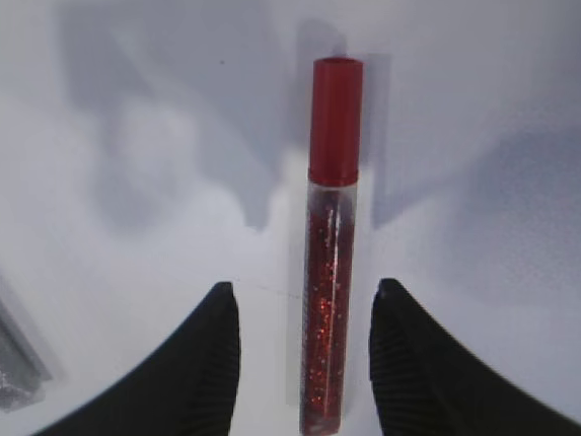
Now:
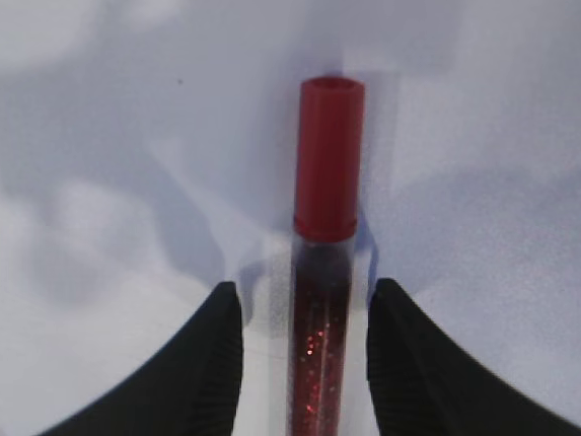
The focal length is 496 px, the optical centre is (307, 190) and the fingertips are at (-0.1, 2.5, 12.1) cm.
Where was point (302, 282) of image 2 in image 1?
[315, 221]
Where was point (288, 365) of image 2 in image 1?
[303, 297]
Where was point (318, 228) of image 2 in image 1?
[328, 176]
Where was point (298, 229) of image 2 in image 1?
[312, 177]
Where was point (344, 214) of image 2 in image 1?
[348, 165]
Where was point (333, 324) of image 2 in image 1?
[341, 259]
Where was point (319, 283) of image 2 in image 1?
[329, 222]
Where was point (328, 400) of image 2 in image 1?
[337, 325]
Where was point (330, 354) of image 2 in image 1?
[338, 285]
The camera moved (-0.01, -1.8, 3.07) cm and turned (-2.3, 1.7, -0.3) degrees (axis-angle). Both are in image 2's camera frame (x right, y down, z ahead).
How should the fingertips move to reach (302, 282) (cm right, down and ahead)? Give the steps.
In image 1: (315, 221)
Lens distortion: small
Corrected for the turn = (315, 221) rotated by (2.3, -1.7, 0.3) degrees = (300, 201)
Parallax in y = 201 - 282 = -81 px
Pixels from centre = 201 - 190 = 11 px
Depth = (focal length × move down - pixels from centre × move ahead) / parallax = (496 × (-1.8) - 11 × 3.07) / (-81) = (-892.8 - 33.77) / (-81) = -926.57 / (-81) = 11.4 cm
Right of the camera = (x - centre x) × depth / focal length = (302 - 307) × 11.4 / 496 = -0.1 cm
Down from the camera = (y - centre y) × depth / focal length = (282 - 190) × 11.4 / 496 = 2.1 cm
From the fingertips = (right, down, depth) - fingertips = (-0.1, 2.1, 11.4) - (-0.1, 2.5, 12.1) = (0.0, -0.4, -0.7) cm
If I closed now, would that point be between the fingertips? yes
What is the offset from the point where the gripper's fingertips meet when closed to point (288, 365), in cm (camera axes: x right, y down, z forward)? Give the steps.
In image 1: (303, 297)
Lens distortion: small
Corrected for the turn = (303, 297) rotated by (2.3, -1.7, 0.3) degrees = (288, 276)
Parallax in y = 276 - 365 = -89 px
Pixels from centre = 276 - 190 = 86 px
Depth = (focal length × move down - pixels from centre × move ahead) / parallax = (496 × (-1.8) - 86 × 3.07) / (-89) = (-892.8 - 264.02) / (-89) = -1156.82 / (-89) = 13.0 cm
Right of the camera = (x - centre x) × depth / focal length = (288 - 307) × 13.0 / 496 = -0.5 cm
Down from the camera = (y - centre y) × depth / focal length = (365 - 190) × 13.0 / 496 = 4.6 cm
From the fingertips = (right, down, depth) - fingertips = (-0.5, 4.6, 13.0) - (-0.1, 2.5, 12.1) = (-0.4, 2.1, 0.9) cm
If I closed now, would that point be between the fingertips? no
